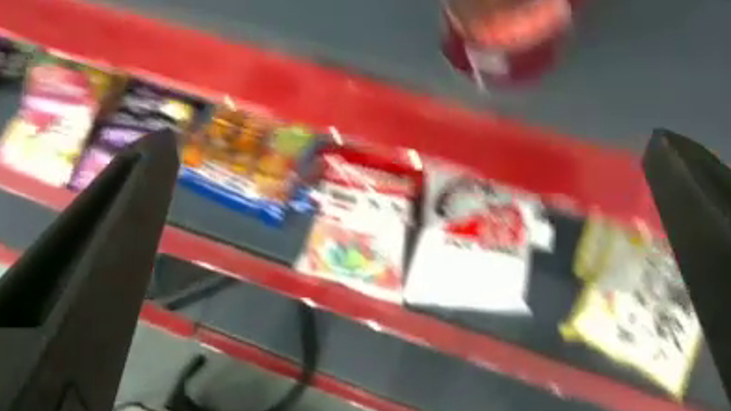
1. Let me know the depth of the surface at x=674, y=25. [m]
The depth of the surface at x=674, y=25 is 0.346m.
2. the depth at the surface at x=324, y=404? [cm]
In camera coordinates, the surface at x=324, y=404 has a depth of 112.6cm.
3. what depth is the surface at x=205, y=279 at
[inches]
From where the picture was taken, the surface at x=205, y=279 is about 44.8in away.
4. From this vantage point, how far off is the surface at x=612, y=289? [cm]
The camera is separated from the surface at x=612, y=289 by 68.3cm.
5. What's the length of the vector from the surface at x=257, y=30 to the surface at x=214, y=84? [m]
Between the surface at x=257, y=30 and the surface at x=214, y=84, the distance is 0.043m.
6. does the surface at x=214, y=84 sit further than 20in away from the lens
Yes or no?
no
